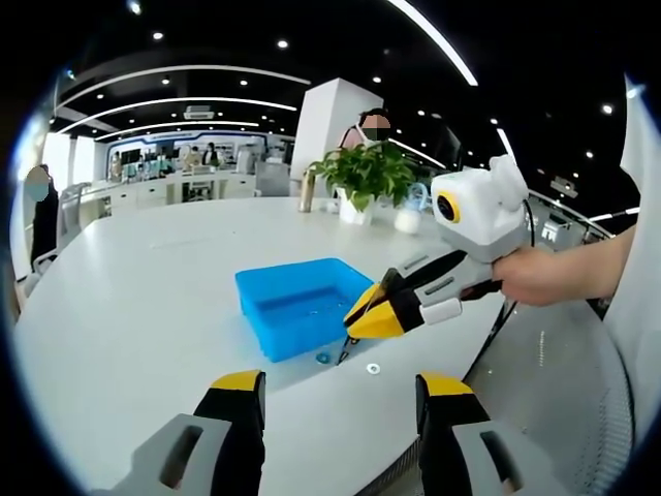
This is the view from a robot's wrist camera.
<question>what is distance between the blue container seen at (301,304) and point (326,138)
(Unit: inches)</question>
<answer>114.3in</answer>
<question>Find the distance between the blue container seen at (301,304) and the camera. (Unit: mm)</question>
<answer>307mm</answer>
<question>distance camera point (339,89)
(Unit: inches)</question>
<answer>89.2in</answer>
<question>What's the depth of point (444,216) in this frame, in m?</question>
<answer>0.163m</answer>
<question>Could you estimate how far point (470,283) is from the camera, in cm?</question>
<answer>14.5cm</answer>
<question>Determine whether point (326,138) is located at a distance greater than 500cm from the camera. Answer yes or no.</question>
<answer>no</answer>
